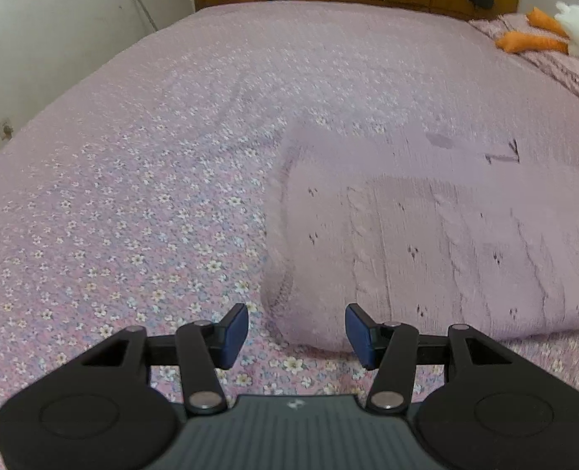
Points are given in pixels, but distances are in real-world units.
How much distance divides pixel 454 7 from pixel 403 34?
5.793ft

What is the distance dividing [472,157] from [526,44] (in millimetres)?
887

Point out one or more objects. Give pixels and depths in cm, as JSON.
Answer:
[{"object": "pale pink knit sweater", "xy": [439, 245], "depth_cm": 22.4}, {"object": "floral bedspread", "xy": [125, 211], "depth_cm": 26.5}]

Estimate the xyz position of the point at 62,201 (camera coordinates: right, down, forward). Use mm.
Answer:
(-256, -39, 284)

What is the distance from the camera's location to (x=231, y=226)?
246mm

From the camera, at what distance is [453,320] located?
0.602ft

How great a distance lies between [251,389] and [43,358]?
0.170 meters

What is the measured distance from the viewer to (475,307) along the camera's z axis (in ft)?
0.616

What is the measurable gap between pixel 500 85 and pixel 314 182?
50.2cm

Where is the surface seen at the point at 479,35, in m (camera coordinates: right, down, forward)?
(0.702, -0.746, 0.825)

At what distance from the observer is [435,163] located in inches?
11.38

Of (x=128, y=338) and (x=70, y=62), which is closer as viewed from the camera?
(x=128, y=338)

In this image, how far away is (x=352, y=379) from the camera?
0.166 metres

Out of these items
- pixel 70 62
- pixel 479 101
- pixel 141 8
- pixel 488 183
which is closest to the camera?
pixel 488 183

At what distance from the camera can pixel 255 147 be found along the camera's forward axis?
12.33 inches

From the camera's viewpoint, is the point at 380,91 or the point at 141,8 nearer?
the point at 380,91

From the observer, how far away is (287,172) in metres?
0.285

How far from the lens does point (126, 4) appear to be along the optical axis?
1.721 meters
